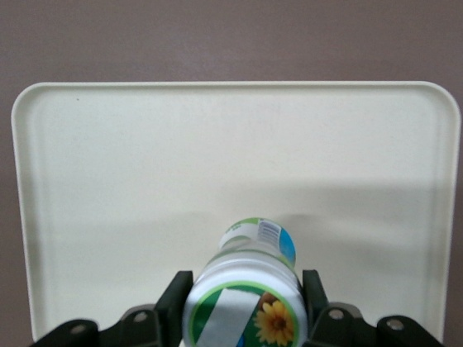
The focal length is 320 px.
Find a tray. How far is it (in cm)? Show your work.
Location: (136, 172)
Opposite edges: (21, 210), (452, 210)
Apparent span = 452 - 21 = 431 px
Physical span: about 38.9 cm
Distance from the camera = focal length * physical span / apparent span = 320 * 38.9 / 431 = 28.9 cm
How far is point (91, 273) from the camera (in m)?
0.305
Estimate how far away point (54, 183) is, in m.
0.296
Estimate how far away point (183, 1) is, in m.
0.272
